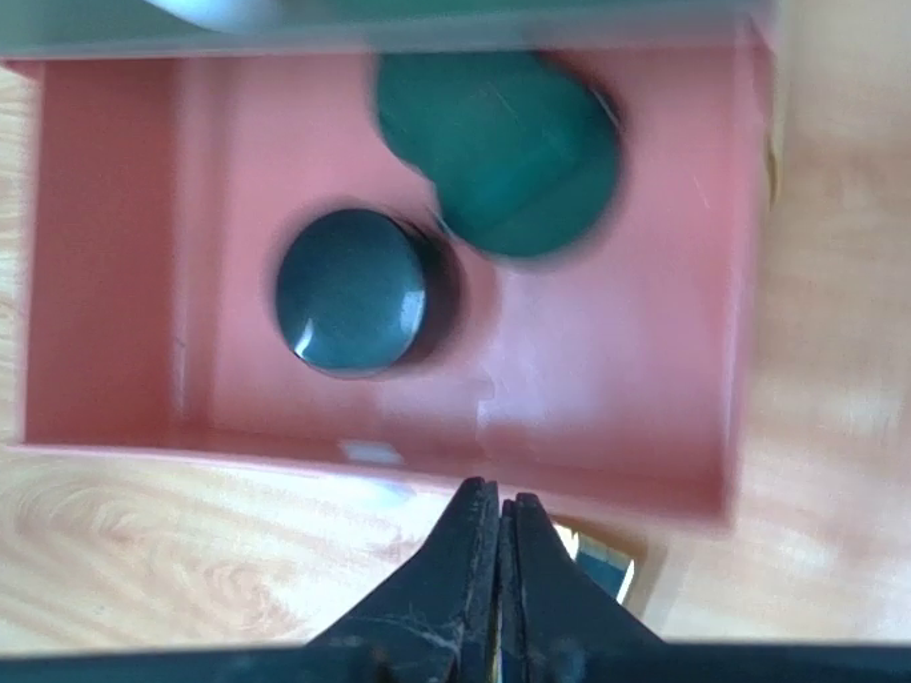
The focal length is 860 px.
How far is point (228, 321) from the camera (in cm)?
27.2
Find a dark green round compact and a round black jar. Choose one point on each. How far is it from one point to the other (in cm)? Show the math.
Dark green round compact: pixel (501, 151), depth ≈ 22.0 cm
Round black jar: pixel (353, 290), depth ≈ 22.2 cm
Gap in the image plane ≈ 5.2 cm
Depth gap = 22.2 - 22.0 = 0.2 cm
Straight-line distance = √(gap in the image plane² + depth gap²) = √(5.2² + 0.2²) = 5.2 cm
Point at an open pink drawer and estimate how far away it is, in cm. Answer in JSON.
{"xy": [626, 385], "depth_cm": 23.0}
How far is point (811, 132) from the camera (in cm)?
28.8
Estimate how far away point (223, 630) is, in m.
0.36
